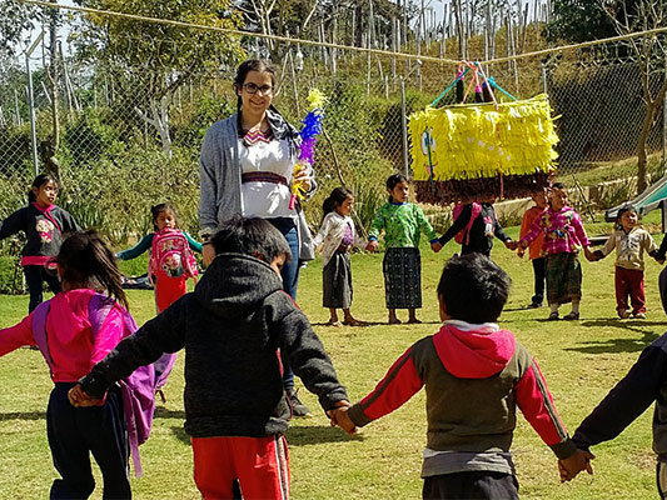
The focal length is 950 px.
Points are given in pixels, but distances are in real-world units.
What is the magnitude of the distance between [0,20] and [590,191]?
11564 millimetres

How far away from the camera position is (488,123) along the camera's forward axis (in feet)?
15.7

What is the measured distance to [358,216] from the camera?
14074mm

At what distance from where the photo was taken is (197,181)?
13445 millimetres

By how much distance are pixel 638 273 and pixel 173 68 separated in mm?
7066

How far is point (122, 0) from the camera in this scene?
1758cm

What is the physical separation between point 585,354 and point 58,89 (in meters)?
8.26

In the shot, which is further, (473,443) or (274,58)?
(274,58)

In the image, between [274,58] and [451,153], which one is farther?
[274,58]

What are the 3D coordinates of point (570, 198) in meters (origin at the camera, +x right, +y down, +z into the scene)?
(4.40, -0.97, 17.76)

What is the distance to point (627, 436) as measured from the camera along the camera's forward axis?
5064 mm

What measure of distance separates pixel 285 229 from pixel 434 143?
0.90m

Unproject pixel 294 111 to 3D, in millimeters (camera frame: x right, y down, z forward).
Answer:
(-648, -2308, 15878)

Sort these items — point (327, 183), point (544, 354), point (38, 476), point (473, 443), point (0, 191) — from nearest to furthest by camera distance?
point (473, 443) < point (38, 476) < point (544, 354) < point (0, 191) < point (327, 183)

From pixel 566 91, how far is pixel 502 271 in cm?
1980

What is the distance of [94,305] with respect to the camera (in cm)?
367

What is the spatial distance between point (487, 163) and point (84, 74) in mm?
8477

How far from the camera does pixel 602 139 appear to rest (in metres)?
22.2

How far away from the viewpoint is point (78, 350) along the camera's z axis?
3619 millimetres

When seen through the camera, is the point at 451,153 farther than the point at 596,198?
No

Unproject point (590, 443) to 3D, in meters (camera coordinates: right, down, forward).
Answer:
(0.84, 0.63, 3.13)

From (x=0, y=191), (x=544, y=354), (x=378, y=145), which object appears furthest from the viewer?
(x=378, y=145)

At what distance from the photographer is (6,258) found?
38.3 ft
